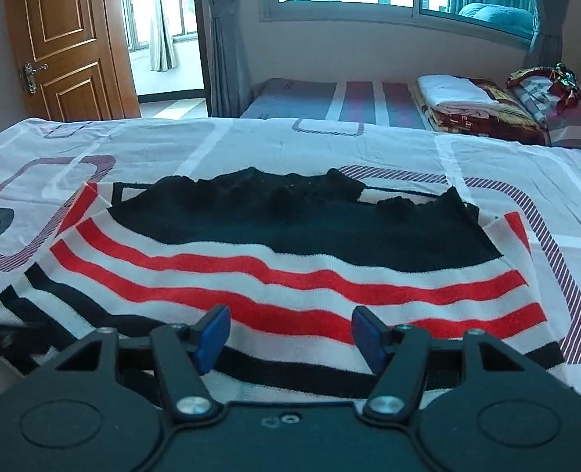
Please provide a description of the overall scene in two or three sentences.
A striped cloth item in black, white and red lies spread across a light patterned sheet in a bedroom. Black gripper parts with blue tips are visible in the foreground. Behind the sheet are a wooden door, grey curtains, a window and another striped sleeping surface with folded bedding.
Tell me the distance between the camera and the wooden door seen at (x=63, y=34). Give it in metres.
1.353 meters.
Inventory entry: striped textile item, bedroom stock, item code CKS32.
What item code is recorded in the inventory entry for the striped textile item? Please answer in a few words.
Item code CKS32
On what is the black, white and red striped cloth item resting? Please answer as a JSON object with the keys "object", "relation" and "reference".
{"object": "black, white and red striped cloth item", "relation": "on", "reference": "light patterned sheet"}
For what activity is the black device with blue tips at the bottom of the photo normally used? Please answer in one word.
Grasping
